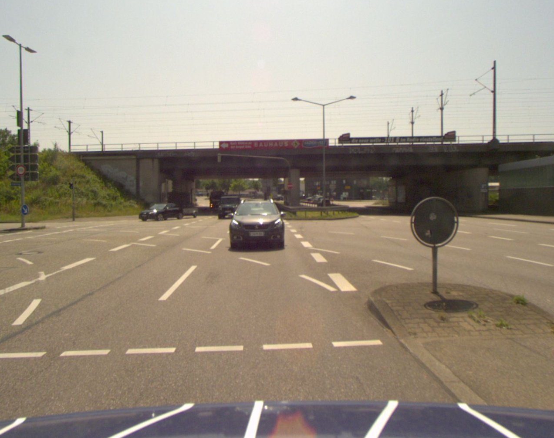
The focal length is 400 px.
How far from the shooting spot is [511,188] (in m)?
38.6

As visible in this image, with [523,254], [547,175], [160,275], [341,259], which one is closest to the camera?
[160,275]

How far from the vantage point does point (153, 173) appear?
44564 mm

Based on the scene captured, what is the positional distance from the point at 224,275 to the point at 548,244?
496 inches

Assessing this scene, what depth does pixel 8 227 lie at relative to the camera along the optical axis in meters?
24.5

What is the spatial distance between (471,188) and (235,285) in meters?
42.9

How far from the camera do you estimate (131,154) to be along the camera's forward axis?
145 feet

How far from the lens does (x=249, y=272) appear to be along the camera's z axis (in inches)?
360

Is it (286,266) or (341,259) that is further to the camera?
(341,259)

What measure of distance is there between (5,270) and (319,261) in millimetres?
8054

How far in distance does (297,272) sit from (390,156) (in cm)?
3823

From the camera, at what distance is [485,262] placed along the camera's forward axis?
34.3ft

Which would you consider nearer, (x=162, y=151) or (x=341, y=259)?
(x=341, y=259)

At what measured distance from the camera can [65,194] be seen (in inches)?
1472

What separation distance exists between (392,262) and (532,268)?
317 cm

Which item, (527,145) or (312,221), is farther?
(527,145)

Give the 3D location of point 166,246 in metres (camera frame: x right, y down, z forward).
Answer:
(-4.06, 0.98, 14.23)

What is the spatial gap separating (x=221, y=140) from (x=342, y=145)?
1328 cm

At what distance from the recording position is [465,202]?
45.6m

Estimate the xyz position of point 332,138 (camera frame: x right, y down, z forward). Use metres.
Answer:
(5.86, -8.64, 42.39)

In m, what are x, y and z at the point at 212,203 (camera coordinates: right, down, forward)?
(-9.63, -2.30, 57.52)

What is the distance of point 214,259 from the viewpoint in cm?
1096

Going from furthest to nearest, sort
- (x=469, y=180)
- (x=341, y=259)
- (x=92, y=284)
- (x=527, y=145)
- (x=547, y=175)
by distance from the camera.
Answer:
(x=469, y=180) > (x=527, y=145) > (x=547, y=175) > (x=341, y=259) > (x=92, y=284)
